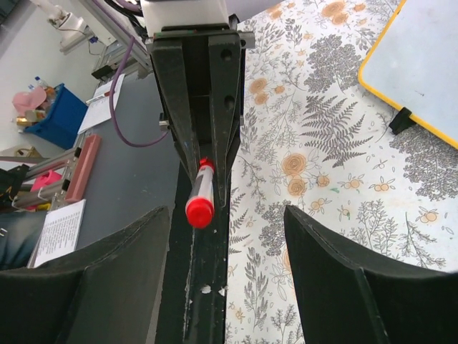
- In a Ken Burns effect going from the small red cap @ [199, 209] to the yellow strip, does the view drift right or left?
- Right.
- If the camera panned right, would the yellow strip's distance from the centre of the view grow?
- No.
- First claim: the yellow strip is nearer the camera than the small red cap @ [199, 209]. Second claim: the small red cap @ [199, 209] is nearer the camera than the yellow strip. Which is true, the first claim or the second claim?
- The second claim.
